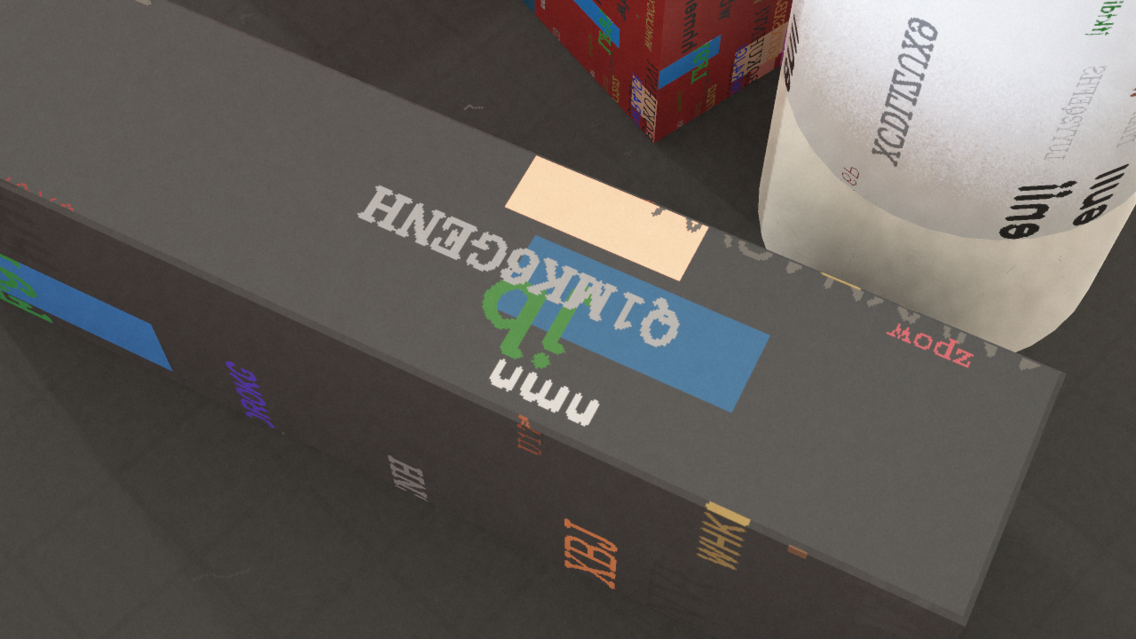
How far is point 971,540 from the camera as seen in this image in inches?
8.22

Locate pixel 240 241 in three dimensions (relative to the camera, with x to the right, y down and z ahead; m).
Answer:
(-0.046, -0.011, 0.230)

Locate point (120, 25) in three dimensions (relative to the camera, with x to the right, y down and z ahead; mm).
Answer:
(-68, -45, 249)

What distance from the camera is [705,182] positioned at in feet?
0.959

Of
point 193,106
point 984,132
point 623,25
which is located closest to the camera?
point 984,132

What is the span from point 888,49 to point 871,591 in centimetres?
7.0

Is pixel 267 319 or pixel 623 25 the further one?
pixel 623 25

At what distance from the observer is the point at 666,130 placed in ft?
0.966

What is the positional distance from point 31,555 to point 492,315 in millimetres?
90

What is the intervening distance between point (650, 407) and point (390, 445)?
4.9 centimetres

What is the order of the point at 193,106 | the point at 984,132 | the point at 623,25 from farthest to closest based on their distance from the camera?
1. the point at 623,25
2. the point at 193,106
3. the point at 984,132

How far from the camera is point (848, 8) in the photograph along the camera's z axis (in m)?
0.218

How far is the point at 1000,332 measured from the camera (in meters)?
0.266

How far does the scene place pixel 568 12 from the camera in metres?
0.296

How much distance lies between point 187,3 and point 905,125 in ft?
0.497

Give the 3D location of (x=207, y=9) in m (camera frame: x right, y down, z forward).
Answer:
(-0.068, -0.059, 0.311)

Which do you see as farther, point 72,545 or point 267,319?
point 72,545

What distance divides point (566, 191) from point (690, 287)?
0.076ft

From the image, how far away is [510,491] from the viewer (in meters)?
0.240

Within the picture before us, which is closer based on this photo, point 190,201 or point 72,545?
point 190,201

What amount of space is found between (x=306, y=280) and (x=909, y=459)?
85 millimetres

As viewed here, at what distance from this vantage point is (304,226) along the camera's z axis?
0.760 ft

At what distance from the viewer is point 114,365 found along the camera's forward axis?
27.5cm
